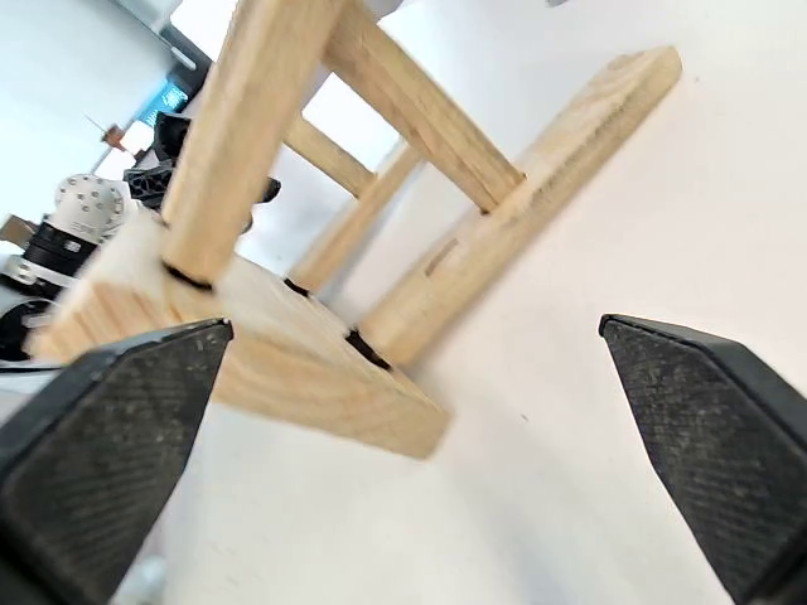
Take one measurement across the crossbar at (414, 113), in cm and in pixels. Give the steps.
Real size: about 2.7 cm
Edges: (398, 129), (442, 88)
Apparent size = sqrt((442 - 398)^2 + (129 - 88)^2) = 60 px
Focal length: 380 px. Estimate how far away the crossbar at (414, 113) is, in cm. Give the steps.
Depth = focal length * real size / apparent size = 380 * 2.7 / 60 = 17.1 cm
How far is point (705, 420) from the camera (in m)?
0.064
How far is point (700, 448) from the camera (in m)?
0.065
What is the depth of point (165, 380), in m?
0.073
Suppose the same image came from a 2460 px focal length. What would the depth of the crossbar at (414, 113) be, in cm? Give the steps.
Depth = focal length * real size / apparent size = 2460 * 2.7 / 60 = 110.7 cm
